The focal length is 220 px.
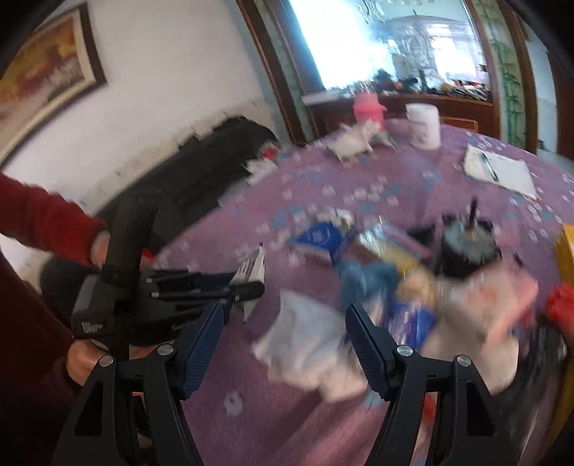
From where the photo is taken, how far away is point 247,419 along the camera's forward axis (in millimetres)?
140

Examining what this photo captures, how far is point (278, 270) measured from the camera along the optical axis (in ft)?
0.892

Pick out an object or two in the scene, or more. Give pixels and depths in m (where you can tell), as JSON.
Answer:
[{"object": "packet", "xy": [253, 270], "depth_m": 0.235}, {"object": "white cloth", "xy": [305, 344], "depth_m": 0.155}, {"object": "pen", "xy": [489, 166]}, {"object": "black holder", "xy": [466, 251], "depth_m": 0.138}]

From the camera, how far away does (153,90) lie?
973mm

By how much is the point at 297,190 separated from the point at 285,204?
5.1cm

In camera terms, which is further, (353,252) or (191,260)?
(191,260)

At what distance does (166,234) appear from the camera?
3.418ft

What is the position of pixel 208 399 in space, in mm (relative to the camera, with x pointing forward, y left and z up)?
(160, 69, -140)

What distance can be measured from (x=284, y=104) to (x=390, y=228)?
1624 millimetres

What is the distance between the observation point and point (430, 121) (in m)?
0.368

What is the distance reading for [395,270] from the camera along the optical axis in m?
0.169

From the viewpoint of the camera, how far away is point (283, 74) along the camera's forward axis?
51.75 inches

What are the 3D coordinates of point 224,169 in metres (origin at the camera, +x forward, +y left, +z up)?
(1.261, 0.361, 0.482)

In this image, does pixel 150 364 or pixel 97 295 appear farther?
pixel 97 295

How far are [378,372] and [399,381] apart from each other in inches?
0.39

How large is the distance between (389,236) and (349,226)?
0.171 ft

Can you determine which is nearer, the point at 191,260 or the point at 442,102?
the point at 191,260

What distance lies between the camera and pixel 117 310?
0.359 ft
